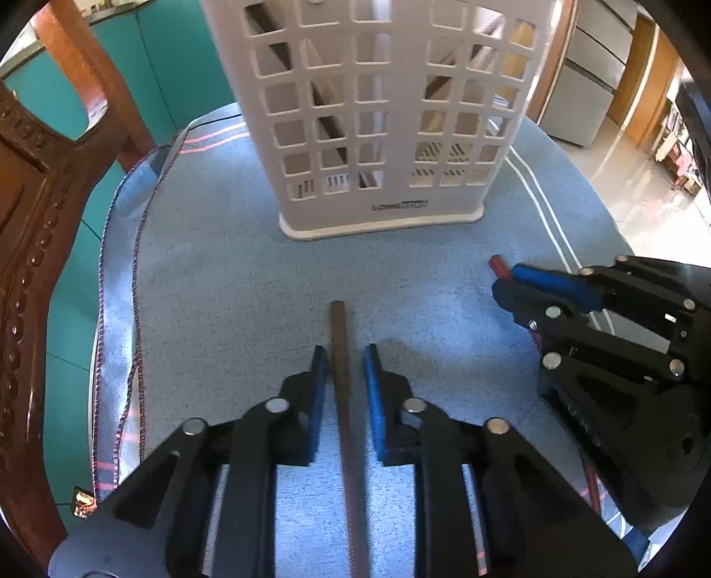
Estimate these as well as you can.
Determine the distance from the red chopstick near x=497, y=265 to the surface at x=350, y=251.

3.2 in

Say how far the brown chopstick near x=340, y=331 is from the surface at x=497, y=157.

4.5 in

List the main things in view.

White basket, chopsticks, blue cloth, wooden chair, black grippers

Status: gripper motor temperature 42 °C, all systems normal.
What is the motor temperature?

42 °C

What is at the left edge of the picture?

A carved wooden chair

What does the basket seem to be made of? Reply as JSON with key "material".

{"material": "plastic"}

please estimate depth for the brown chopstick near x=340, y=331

4.8 in

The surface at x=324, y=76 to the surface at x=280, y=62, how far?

0.6 in

